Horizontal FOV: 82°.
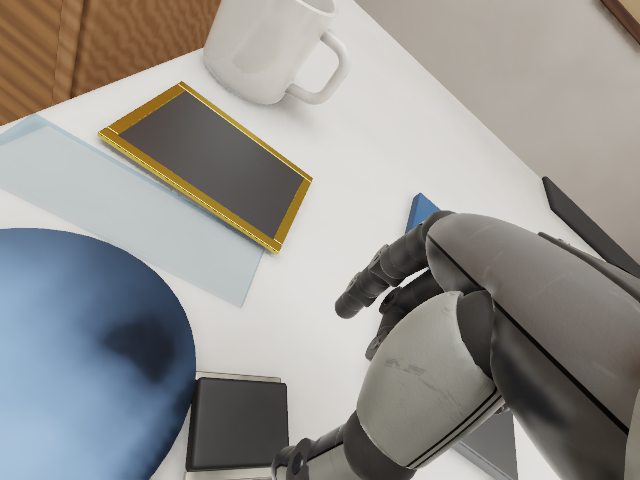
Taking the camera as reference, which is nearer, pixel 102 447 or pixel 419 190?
pixel 102 447

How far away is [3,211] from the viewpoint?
0.173 m

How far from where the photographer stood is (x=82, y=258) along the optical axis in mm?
178

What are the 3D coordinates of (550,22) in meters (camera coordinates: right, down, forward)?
(0.897, -0.846, 1.432)

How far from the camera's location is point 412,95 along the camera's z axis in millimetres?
608

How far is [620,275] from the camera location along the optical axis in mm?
63

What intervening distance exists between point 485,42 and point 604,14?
404mm

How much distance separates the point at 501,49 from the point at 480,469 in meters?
1.720

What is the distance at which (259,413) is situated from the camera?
0.180 meters

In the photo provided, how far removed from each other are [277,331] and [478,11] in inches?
67.91

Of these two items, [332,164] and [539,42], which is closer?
[332,164]

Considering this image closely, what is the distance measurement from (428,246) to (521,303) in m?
0.041

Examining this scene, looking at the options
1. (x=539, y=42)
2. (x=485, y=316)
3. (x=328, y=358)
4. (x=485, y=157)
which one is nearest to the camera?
(x=485, y=316)

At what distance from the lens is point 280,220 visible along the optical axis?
0.266 metres

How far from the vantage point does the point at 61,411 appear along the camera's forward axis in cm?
14.4

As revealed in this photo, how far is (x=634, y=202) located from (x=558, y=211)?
57.06 inches

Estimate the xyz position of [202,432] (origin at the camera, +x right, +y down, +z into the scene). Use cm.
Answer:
(-5.2, 8.5, 16.2)

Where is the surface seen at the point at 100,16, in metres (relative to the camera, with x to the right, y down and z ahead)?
(-0.399, -0.406, 0.669)

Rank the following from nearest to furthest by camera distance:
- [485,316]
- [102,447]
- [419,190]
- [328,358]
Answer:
[485,316]
[102,447]
[328,358]
[419,190]

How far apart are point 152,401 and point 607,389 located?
0.552 ft

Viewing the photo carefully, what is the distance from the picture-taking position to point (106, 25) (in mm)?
698

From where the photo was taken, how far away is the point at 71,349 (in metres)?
0.156

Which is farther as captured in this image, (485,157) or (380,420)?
(485,157)
